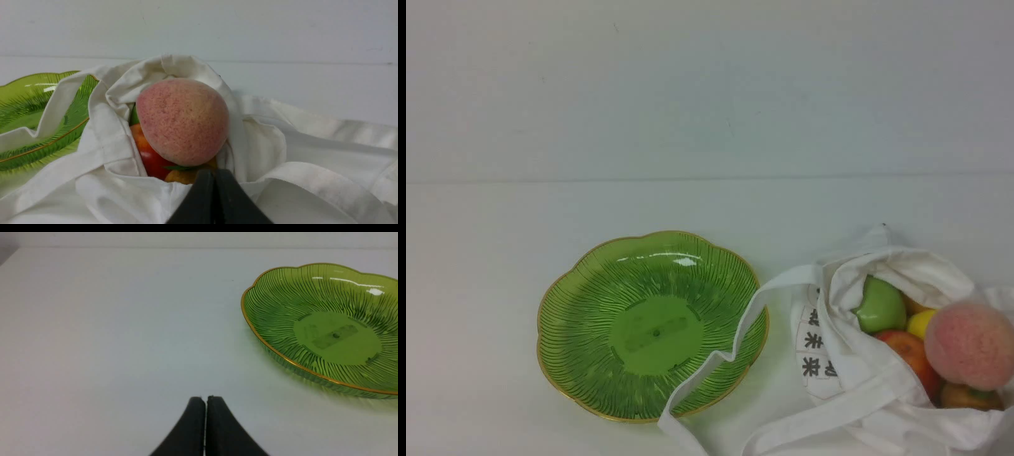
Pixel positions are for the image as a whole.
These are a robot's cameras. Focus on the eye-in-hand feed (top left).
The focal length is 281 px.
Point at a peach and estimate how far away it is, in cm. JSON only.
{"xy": [182, 121], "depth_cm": 22.2}
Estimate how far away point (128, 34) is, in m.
0.614
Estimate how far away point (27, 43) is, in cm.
69.1
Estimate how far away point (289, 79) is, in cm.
53.8
